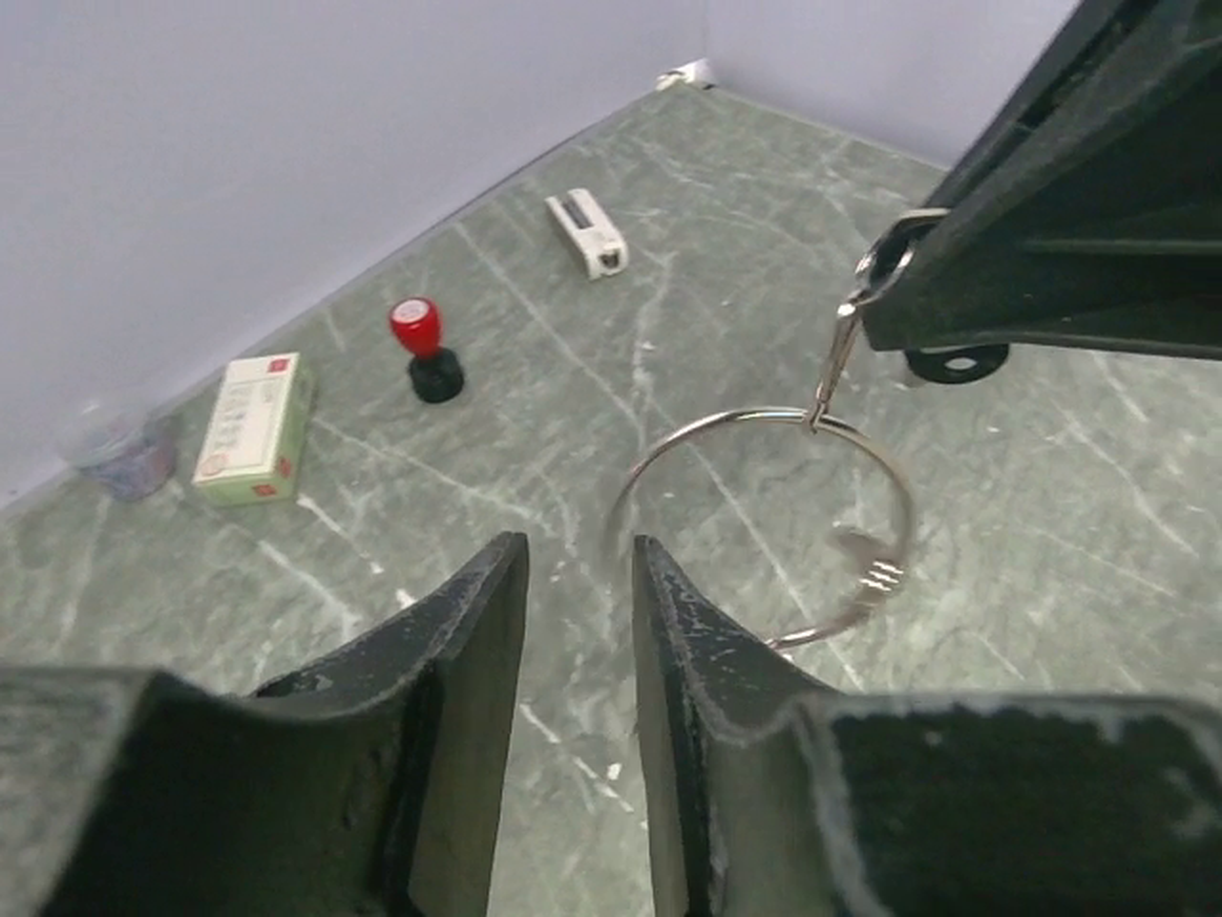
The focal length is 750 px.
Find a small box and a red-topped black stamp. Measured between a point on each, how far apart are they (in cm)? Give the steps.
Small box: at (254, 426), depth ≈ 51.6 cm
Red-topped black stamp: at (424, 350), depth ≈ 52.9 cm
Offset across the image ≈ 12.8 cm
Depth offset = 52.9 − 51.6 = 1.3 cm
Total distance = √(offset across the image² + depth offset²) = √(12.8² + 1.3²) = 12.9 cm
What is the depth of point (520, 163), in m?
0.759
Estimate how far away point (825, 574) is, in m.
0.447
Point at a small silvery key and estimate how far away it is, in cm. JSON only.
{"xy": [867, 566], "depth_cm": 44.7}
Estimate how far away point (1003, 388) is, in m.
0.520
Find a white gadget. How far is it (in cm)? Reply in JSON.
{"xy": [587, 232], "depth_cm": 62.7}
